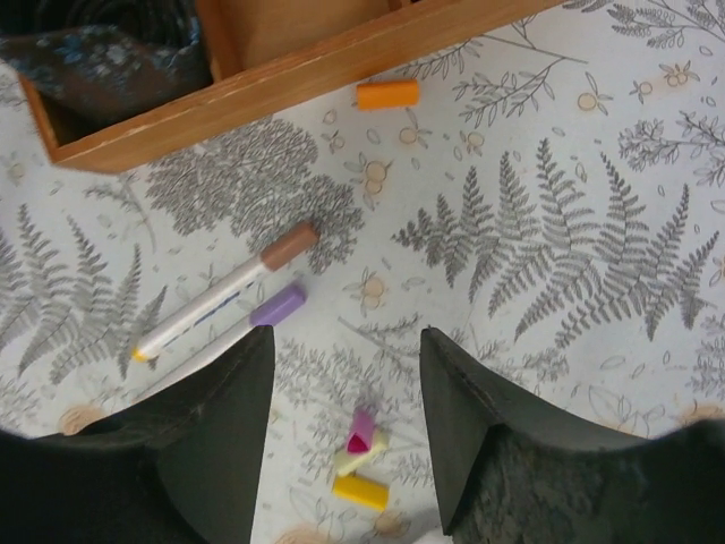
The approach depth from the fingertips to the orange cap near column 395, row 93 is about 5 inches.
The left/right displacement of the brown cap near column 299, row 238 relative to the tool tip is 1 inch left.
For alignment with the orange cap near column 395, row 93, the direction of travel is right.
Distance from the fingertips to the wooden tray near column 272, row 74: 5 inches.
